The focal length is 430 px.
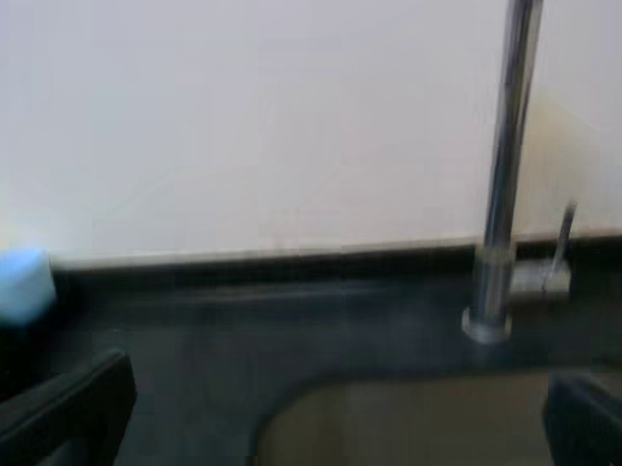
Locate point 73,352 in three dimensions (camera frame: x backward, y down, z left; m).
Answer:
(-0.493, 0.135, 0.267)

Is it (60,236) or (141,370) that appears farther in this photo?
(60,236)

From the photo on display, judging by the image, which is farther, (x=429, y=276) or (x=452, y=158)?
(x=429, y=276)

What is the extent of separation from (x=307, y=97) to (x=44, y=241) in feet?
1.206

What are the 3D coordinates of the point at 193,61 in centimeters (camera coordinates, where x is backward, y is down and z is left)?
(-42.6, -16.9, 11.4)

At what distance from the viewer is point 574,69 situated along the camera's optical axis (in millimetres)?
409

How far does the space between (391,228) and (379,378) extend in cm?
17.3

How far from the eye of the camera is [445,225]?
48.4cm

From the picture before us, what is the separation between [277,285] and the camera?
1.725 feet

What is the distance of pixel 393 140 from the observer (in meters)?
0.445

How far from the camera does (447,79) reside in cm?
41.3

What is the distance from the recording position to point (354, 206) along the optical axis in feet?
1.580

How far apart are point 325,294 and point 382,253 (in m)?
0.087

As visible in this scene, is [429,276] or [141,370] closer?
[141,370]

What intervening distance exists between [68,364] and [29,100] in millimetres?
282

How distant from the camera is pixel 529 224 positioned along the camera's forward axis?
48.7cm

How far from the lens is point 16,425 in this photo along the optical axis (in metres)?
0.070
